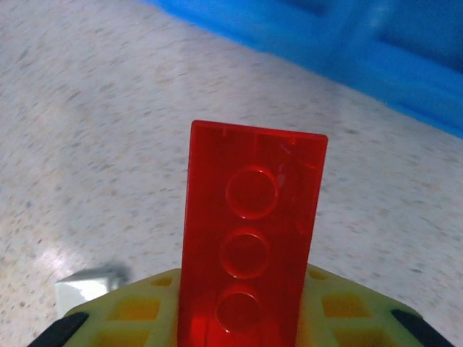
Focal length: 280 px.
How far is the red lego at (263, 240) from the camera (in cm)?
6.7
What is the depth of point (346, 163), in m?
0.195
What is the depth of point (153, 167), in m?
0.206
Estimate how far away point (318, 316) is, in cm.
6.1
